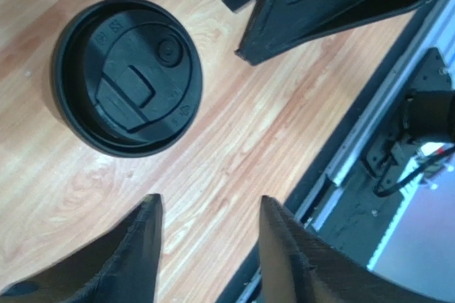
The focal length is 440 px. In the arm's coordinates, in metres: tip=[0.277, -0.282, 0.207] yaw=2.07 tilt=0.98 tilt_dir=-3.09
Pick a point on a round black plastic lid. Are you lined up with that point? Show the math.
Round black plastic lid: pixel (127, 75)
Spot straight below the gripper: (64, 171)
Error right in the image ≈ 0.006 m
Error up in the image ≈ 0.057 m
Image right, in the arm's axes = (cos(yaw), sin(yaw)) = (cos(2.07), sin(2.07)) = (-0.479, 0.878)
Image up, in the arm's axes = (-sin(yaw), cos(yaw)) = (-0.878, -0.479)
Move = error right × image right + error up × image up = 0.006 × (-0.479, 0.878) + 0.057 × (-0.878, -0.479) = (-0.053, -0.022) m
New position = tip + move = (0.277, -0.282) + (-0.053, -0.022) = (0.224, -0.304) m
Length of the move = √((-0.053)² + (-0.022)²) = 0.057 m
Lined up (within 0.02 m)? 0.057 ≥ 0.02, so no
